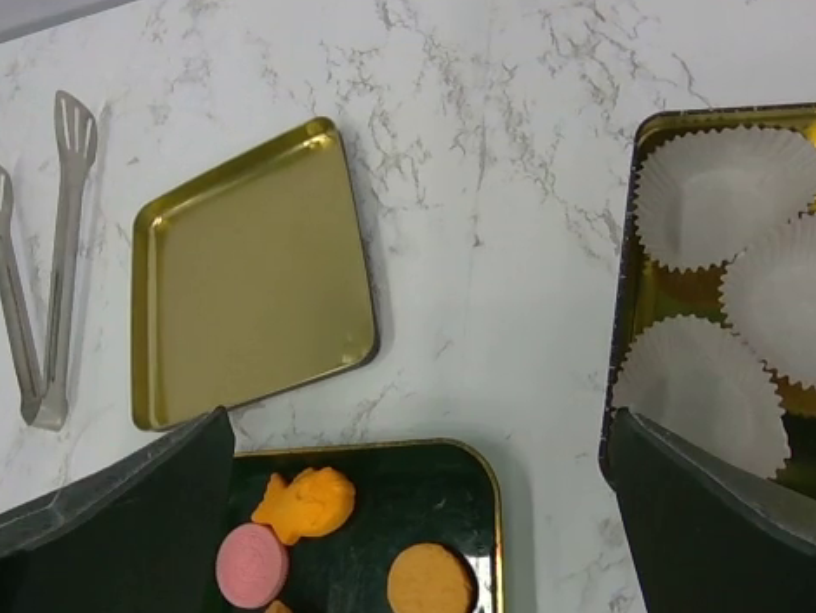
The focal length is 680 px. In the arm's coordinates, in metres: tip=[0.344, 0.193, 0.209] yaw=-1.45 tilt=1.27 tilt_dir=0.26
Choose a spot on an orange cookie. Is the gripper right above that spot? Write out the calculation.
Orange cookie: pixel (431, 594)
Where the gripper would land: (592, 520)
Error right in the image ~ -0.076 m
Error up in the image ~ -0.032 m
Image right, in the arm's axes = (cos(yaw), sin(yaw)) = (cos(-1.45), sin(-1.45)) = (0.121, -0.993)
Image up, in the arm's axes = (-sin(yaw), cos(yaw)) = (0.993, 0.121)
Move = error right * image right + error up * image up = -0.076 * (0.121, -0.993) + (-0.032) * (0.993, 0.121) = (-0.041, 0.072) m
Goal = tip + move = (0.344, 0.193) + (-0.041, 0.072) = (0.303, 0.265) m
Distance to move = sqrt((-0.041)**2 + 0.072**2) = 0.083 m
Lined up (within 0.02 m)? 0.083 >= 0.02, so no
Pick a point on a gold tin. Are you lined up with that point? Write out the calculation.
Gold tin: pixel (252, 309)
Where the gripper would land: (592, 520)
Error right in the image ~ -0.201 m
Error up in the image ~ 0.141 m
Image right, in the arm's axes = (cos(yaw), sin(yaw)) = (cos(-1.45), sin(-1.45)) = (0.121, -0.993)
Image up, in the arm's axes = (-sin(yaw), cos(yaw)) = (0.993, 0.121)
Move = error right * image right + error up * image up = -0.201 * (0.121, -0.993) + 0.141 * (0.993, 0.121) = (0.116, 0.217) m
Goal = tip + move = (0.344, 0.193) + (0.116, 0.217) = (0.460, 0.410) m
Distance to move = sqrt(0.116**2 + 0.217**2) = 0.246 m
Lined up (within 0.02 m)? 0.246 >= 0.02, so no
